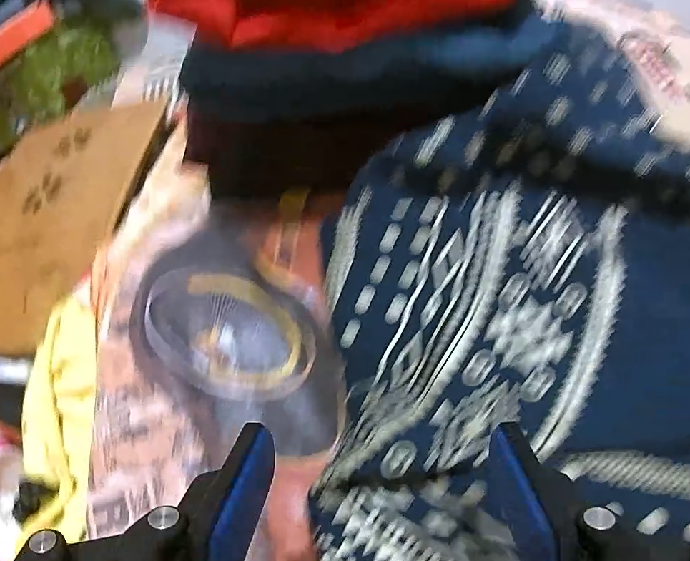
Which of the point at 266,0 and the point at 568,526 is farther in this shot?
the point at 266,0

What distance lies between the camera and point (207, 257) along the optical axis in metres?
0.262

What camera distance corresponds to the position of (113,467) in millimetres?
195

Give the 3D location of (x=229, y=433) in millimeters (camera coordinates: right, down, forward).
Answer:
(-59, 75, 203)

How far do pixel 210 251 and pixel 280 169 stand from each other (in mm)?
76

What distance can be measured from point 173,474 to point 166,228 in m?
0.165

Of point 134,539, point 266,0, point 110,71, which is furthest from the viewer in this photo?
point 110,71

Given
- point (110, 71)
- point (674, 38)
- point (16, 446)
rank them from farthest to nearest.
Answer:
point (110, 71), point (674, 38), point (16, 446)

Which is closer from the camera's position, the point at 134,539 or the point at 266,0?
the point at 134,539

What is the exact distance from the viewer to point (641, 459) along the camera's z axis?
0.130m

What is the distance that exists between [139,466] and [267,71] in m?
0.218

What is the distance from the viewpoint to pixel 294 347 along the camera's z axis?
233mm

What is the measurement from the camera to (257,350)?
230 mm

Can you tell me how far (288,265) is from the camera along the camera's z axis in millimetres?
265

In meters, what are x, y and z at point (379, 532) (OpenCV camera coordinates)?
(0.012, 0.100, 0.155)

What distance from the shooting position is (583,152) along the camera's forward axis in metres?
0.198

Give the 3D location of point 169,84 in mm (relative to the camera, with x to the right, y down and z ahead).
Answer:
(-366, -408, 790)

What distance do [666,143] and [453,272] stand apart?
0.143 metres

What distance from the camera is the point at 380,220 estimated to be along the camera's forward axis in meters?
0.242

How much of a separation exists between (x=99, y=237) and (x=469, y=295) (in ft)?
1.413

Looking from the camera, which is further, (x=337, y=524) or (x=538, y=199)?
(x=538, y=199)

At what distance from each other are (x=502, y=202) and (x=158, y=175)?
0.390 meters

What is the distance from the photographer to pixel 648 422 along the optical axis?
141mm
